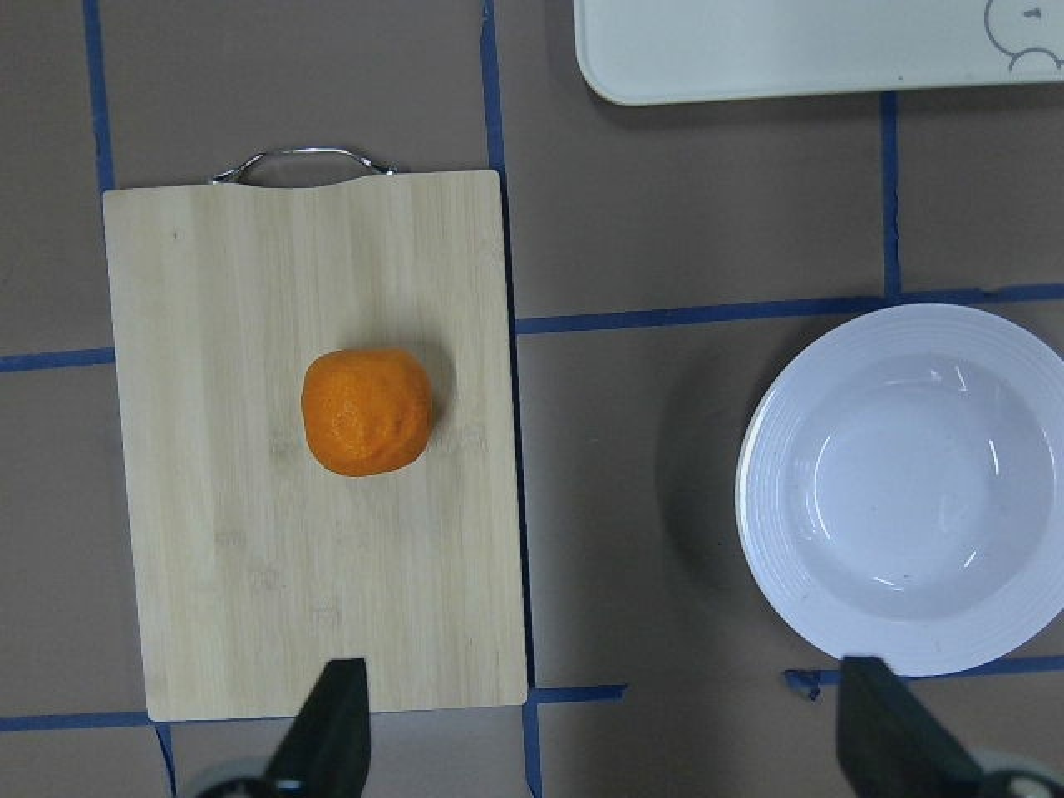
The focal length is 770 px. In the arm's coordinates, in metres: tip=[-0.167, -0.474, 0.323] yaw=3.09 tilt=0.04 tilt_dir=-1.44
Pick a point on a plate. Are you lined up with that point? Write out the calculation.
Plate: pixel (906, 492)
Spot straight below the gripper: (560, 455)
Offset right in the image ≈ 0.220 m
Offset up in the image ≈ -0.026 m
Image right, in the arm's axes = (cos(yaw), sin(yaw)) = (cos(3.09), sin(3.09)) = (-0.999, 0.052)
Image up, in the arm's axes = (-sin(yaw), cos(yaw)) = (-0.052, -0.999)
Move = offset right × image right + offset up × image up = 0.220 × (-0.999, 0.052) + (-0.026) × (-0.052, -0.999) = (-0.218, 0.037) m
Goal = tip + move = (-0.167, -0.474) + (-0.218, 0.037) = (-0.385, -0.437) m
Length of the move = √((-0.218)² + 0.037²) = 0.221 m
Lined up (within 0.02 m)? 0.221 ≥ 0.02, so no
